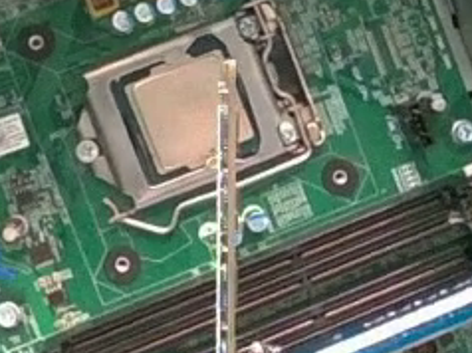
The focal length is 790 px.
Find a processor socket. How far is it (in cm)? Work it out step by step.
Location: (147, 117)
Endpoints: (91, 167), (303, 77)
Size in pixels = √((303 - 91)² + (167 - 77)²) = 230 px
Real size ≈ 7.4 cm
Distance = focal length · real size / size in pixels = 790 · 7.4 / 230 = 25.4 cm
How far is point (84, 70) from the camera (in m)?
0.251
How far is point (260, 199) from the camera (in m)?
0.254
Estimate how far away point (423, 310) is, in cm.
23.7
